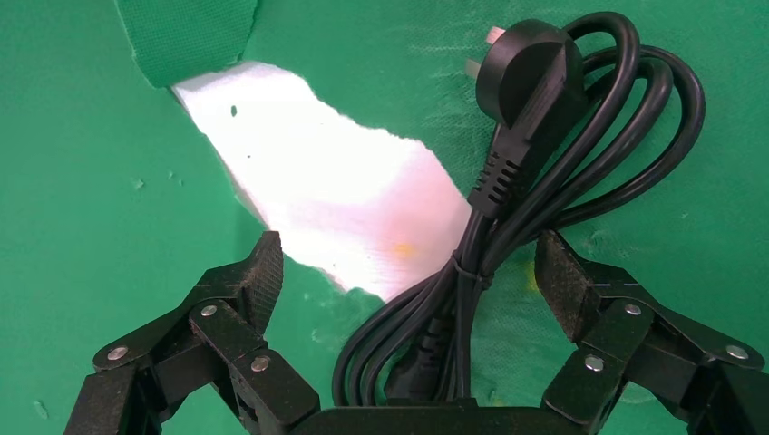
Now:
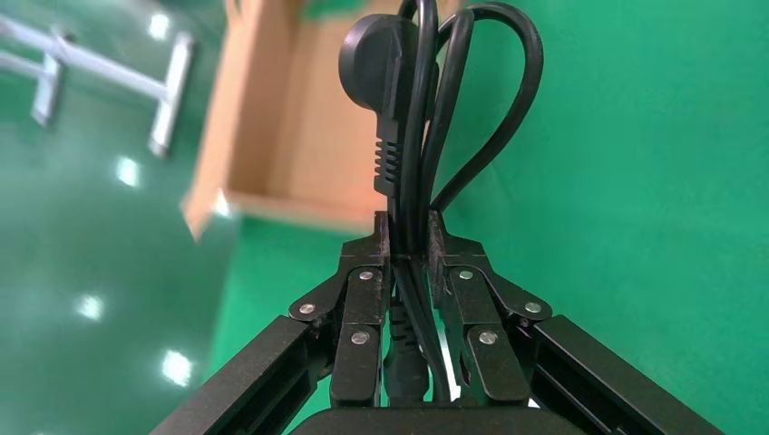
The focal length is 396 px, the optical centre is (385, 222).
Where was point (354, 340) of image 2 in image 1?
on the gripper
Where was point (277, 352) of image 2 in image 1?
on the gripper
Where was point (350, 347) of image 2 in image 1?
on the gripper
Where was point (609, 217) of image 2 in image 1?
out of view
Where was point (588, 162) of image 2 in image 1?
out of view
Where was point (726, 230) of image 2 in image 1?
out of view
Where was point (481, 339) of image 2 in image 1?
on the gripper
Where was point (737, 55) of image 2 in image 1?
out of view
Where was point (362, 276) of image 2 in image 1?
on the gripper
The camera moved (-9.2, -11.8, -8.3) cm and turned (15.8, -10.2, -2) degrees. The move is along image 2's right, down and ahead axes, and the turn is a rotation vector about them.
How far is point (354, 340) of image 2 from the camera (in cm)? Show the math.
Match in image 1: it moves with the camera, so can't triangulate
Estimated depth ≈ 9.6 cm
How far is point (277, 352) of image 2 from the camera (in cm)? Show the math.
Match in image 1: it moves with the camera, so can't triangulate
Estimated depth ≈ 9.2 cm
